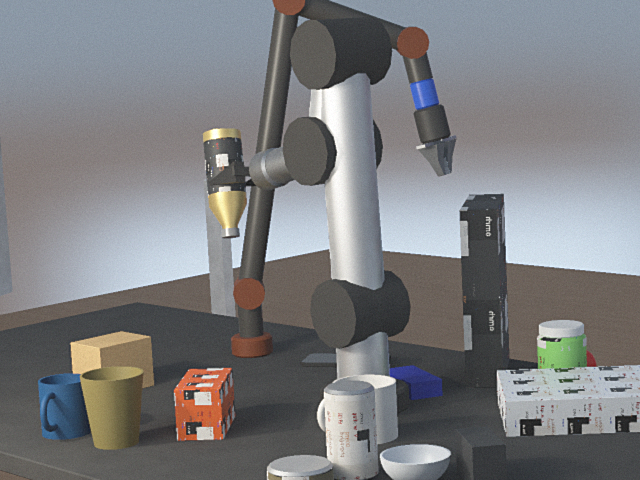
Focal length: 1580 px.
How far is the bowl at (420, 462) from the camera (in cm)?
200.4
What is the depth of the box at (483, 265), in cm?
266.6
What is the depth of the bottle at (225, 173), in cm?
260.4
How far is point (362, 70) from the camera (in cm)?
232.5
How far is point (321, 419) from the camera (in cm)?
220.5
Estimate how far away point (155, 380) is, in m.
2.677
